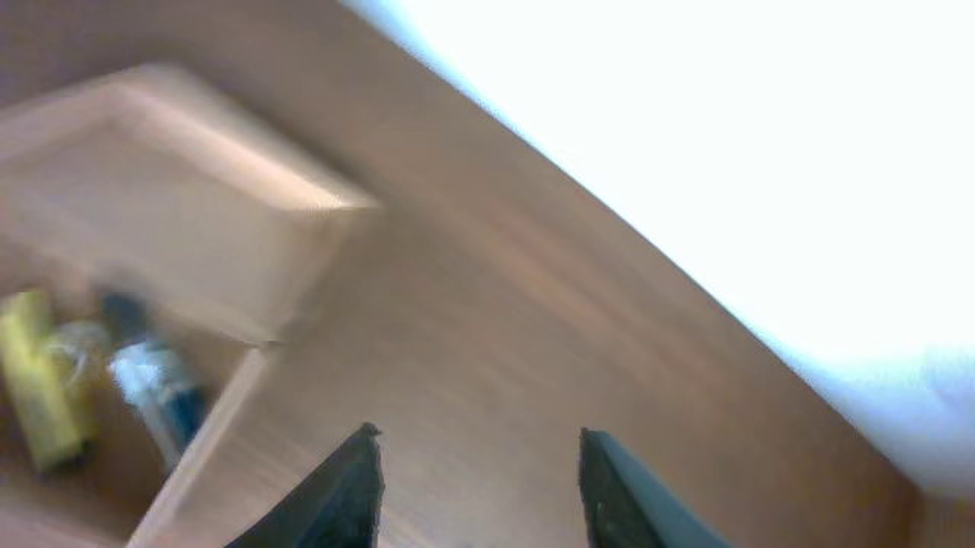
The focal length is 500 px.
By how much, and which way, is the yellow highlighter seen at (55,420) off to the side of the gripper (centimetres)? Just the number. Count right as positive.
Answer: -31.9
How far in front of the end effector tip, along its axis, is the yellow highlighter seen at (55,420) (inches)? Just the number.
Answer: 8.3
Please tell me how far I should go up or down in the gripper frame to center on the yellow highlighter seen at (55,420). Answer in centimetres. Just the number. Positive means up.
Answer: -18.0
